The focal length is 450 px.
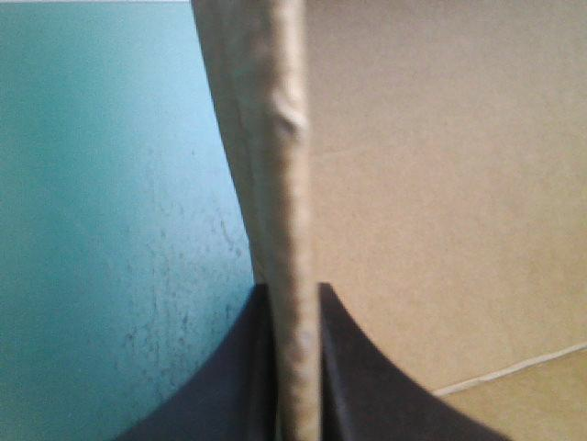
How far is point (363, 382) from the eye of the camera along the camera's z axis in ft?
0.238

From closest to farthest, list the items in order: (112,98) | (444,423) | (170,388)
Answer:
(444,423)
(170,388)
(112,98)

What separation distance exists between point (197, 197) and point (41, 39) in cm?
20.1

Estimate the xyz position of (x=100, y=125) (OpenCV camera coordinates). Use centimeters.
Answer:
(-16.2, -6.2, 39.2)

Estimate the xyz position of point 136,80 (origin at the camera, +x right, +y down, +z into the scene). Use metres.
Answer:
(-0.139, -0.106, 0.413)

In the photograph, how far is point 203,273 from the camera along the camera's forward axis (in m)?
0.356

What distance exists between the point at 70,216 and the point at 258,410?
13.30 inches

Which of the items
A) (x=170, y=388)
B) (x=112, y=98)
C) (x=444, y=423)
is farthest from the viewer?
(x=112, y=98)

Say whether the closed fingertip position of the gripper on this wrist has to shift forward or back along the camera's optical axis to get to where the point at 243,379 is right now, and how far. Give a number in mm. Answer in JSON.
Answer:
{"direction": "back", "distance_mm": 45}

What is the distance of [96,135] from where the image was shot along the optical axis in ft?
1.275

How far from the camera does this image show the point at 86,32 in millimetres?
417

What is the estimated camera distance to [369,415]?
6.3 cm

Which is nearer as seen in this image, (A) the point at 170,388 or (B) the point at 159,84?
(A) the point at 170,388

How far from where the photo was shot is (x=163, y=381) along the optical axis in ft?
1.061

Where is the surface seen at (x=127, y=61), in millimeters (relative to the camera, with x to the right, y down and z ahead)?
(-148, -125, 417)

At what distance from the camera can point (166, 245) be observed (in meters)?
0.361

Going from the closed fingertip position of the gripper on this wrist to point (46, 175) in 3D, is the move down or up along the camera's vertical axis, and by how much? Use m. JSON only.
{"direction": "up", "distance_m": 0.049}

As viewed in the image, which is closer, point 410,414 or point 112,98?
point 410,414

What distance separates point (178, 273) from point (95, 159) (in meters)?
0.121

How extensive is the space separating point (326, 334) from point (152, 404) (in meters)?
0.272

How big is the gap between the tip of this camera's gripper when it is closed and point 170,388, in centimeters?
23.9

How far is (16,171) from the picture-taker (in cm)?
36.7

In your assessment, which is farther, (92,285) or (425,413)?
(92,285)

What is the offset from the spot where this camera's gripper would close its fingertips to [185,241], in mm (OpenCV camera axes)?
(-85, 3, 245)

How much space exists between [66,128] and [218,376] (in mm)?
368

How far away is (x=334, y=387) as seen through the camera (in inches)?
2.83

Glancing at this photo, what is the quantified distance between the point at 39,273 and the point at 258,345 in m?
0.310
